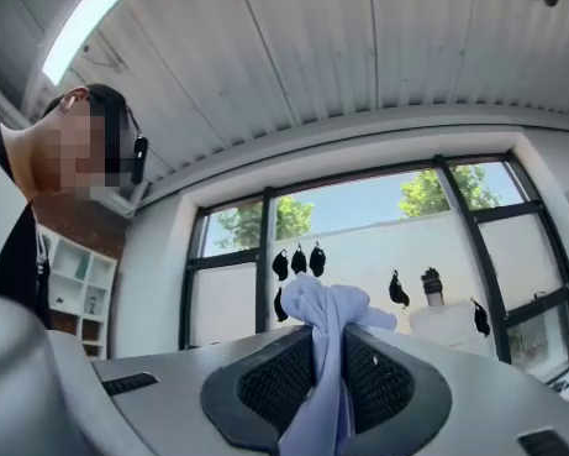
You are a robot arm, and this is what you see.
The scene depth at the spot at [484, 146] is 4 ft.
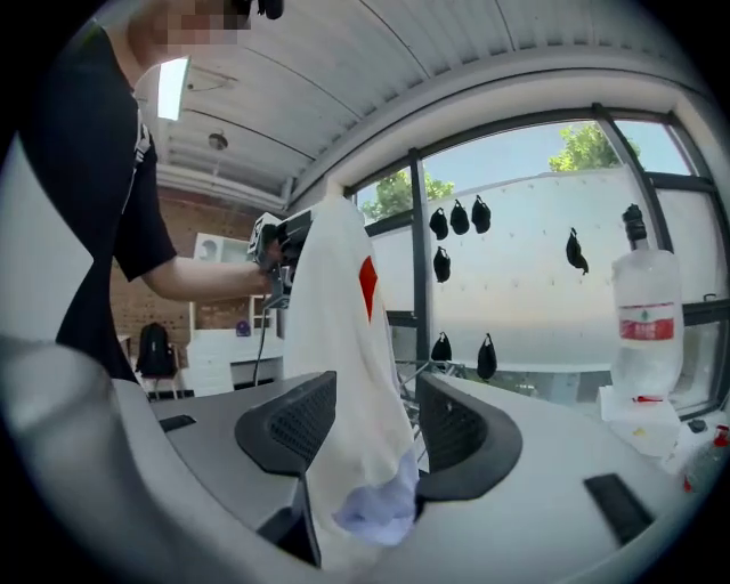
The scene depth at the spot at [473, 376] is 3 ft.
